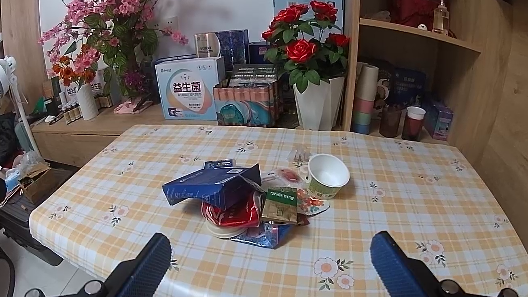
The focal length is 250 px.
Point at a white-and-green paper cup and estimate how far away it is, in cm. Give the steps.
Location: (328, 174)
Edge pixels: (328, 199), (329, 154)
Span in pixels = sqrt((329 - 328)^2 + (199 - 154)^2) = 45 px
Actual span: about 9.3 cm
Distance from the camera = focal length * actual span / span in pixels = 250 * 9.3 / 45 = 51.7 cm
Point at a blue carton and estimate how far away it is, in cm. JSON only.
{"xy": [223, 188], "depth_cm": 36.4}
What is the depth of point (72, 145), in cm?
104.1
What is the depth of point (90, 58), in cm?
69.5
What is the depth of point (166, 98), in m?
0.91
